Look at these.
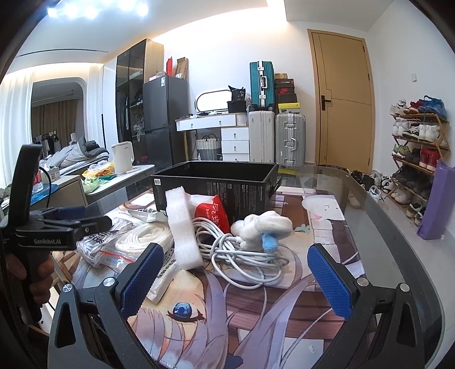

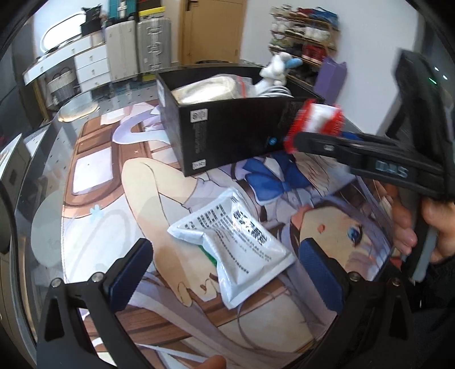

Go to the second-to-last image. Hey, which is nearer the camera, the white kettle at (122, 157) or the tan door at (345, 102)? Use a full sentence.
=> Of the white kettle at (122, 157) and the tan door at (345, 102), the lower depth value goes to the white kettle.
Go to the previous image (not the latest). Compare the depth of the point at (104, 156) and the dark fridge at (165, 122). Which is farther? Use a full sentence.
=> Between the dark fridge at (165, 122) and the point at (104, 156), the one that lies farther from the camera is the dark fridge at (165, 122).
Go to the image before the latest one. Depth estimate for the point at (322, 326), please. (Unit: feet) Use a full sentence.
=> The point at (322, 326) appears at a camera distance of 0.3 feet.
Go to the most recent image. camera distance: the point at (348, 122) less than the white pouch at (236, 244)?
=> no
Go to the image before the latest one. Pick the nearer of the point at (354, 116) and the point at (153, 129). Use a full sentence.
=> Between the point at (354, 116) and the point at (153, 129), the one more in the foreground is the point at (354, 116).
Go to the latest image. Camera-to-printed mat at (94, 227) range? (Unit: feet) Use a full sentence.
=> Along the camera's viewing axis, the printed mat at (94, 227) is 0.4 feet out.
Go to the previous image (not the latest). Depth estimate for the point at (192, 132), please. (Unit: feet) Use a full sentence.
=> The scene depth at the point at (192, 132) is 7.9 feet.
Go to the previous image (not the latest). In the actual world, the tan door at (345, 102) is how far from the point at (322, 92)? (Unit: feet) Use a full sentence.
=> The distance separating the tan door at (345, 102) and the point at (322, 92) is roughly 1.2 feet.
